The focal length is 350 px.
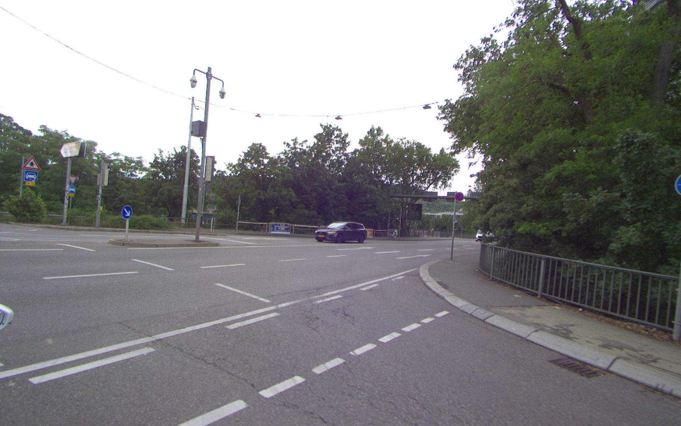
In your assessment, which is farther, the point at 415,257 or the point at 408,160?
the point at 408,160

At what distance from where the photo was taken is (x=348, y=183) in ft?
155

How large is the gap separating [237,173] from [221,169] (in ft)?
6.12

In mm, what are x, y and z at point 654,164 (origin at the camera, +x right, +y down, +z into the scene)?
(5986, -1069, 6698)

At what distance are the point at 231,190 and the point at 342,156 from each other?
13452mm

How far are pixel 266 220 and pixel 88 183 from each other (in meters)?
15.9

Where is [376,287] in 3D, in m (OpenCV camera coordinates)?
(0.83, 1.49, 8.33)

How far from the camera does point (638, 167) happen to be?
6.98 metres

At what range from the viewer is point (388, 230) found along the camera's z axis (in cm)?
4722

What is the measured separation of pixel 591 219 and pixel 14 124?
191ft

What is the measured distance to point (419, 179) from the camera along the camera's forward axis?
48.3 meters

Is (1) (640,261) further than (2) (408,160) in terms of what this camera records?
No

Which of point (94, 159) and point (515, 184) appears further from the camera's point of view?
point (94, 159)

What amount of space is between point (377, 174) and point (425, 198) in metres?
9.85

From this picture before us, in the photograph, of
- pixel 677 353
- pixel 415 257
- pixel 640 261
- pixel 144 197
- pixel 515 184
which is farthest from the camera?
pixel 144 197

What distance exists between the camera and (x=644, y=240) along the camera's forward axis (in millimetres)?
6857

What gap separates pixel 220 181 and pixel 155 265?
30.6 m

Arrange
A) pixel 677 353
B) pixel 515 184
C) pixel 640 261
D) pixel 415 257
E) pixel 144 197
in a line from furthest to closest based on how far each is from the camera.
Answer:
pixel 144 197
pixel 415 257
pixel 515 184
pixel 640 261
pixel 677 353

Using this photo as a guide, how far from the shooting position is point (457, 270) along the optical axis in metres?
12.0

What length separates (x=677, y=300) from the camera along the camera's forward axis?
19.7 feet

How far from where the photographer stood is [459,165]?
4645 cm

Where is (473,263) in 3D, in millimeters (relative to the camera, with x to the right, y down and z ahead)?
(5542, 1647, 14730)

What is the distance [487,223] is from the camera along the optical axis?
35.5ft
